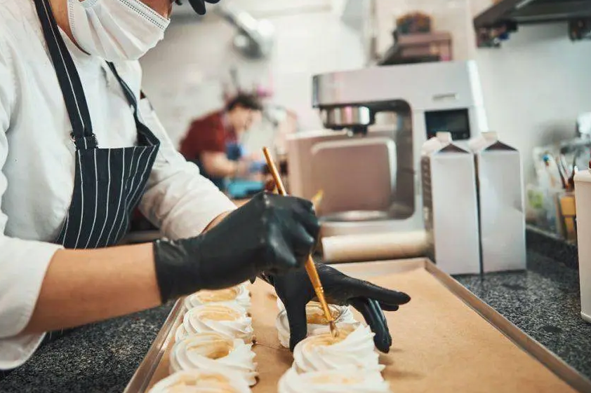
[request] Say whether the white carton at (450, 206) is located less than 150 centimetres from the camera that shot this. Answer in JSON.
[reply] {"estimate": true}
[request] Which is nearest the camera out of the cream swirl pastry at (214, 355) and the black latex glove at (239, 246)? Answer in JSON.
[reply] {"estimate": "black latex glove"}
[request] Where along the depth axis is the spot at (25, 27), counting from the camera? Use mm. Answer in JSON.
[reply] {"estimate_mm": 766}
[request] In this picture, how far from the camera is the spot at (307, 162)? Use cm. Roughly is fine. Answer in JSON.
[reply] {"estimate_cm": 154}
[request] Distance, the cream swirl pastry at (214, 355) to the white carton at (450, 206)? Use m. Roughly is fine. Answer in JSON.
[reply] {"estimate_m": 0.49}
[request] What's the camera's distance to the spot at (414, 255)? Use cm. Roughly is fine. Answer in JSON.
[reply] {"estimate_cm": 110}
